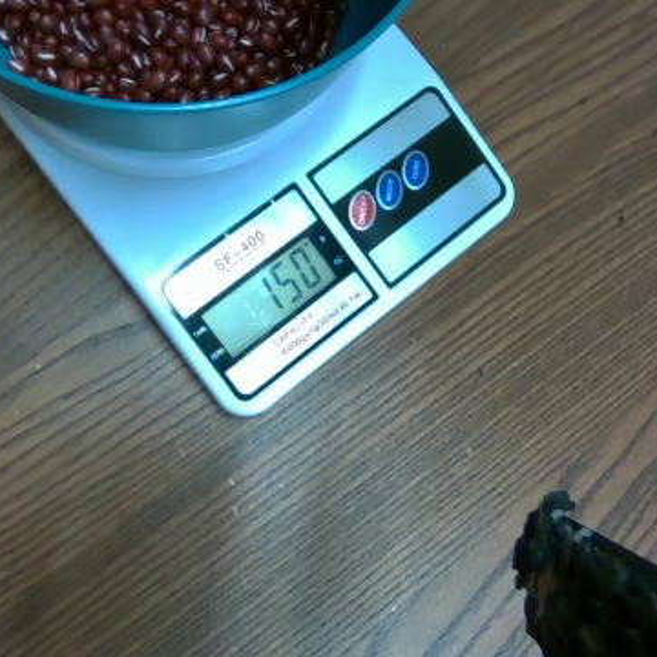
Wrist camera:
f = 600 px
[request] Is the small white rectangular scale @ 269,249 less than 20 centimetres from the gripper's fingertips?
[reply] Yes.
